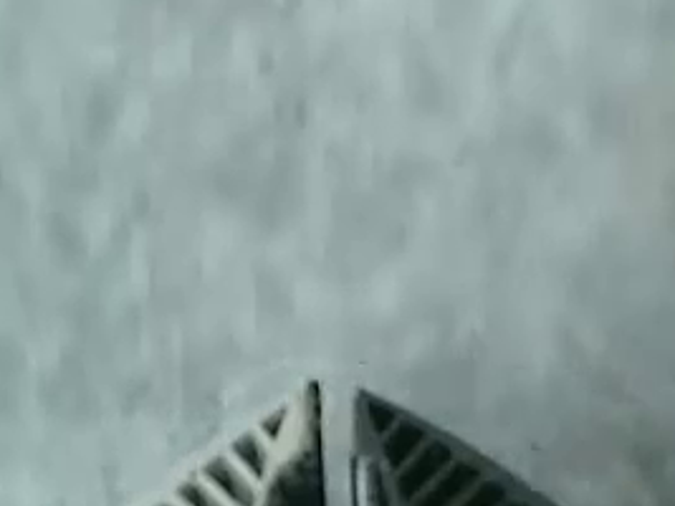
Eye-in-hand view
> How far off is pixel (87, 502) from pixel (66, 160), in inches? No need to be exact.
2 inches
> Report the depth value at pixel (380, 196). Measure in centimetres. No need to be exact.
18 centimetres
